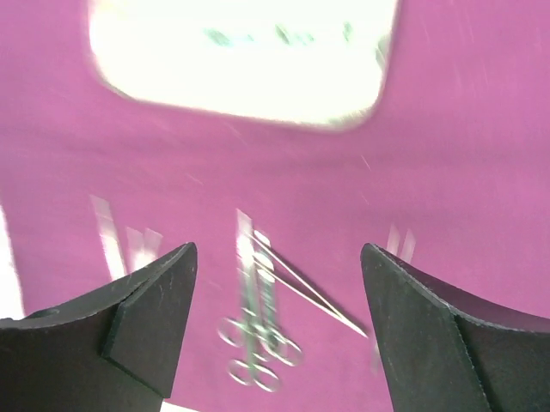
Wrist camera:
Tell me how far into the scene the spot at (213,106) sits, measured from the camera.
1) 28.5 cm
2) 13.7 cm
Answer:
1
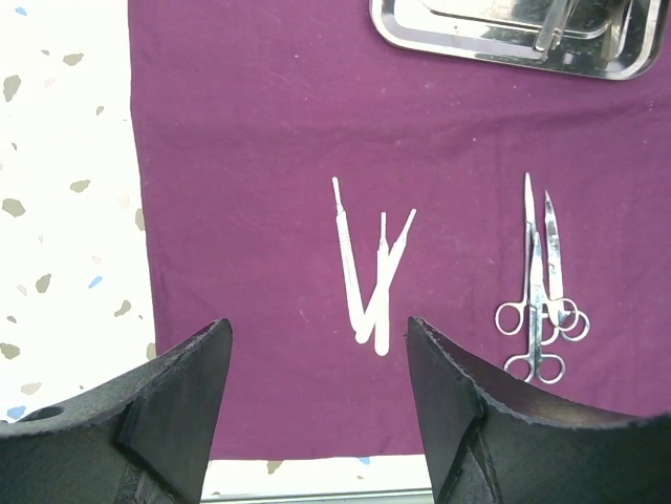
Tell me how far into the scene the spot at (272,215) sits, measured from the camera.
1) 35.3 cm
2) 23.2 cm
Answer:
1
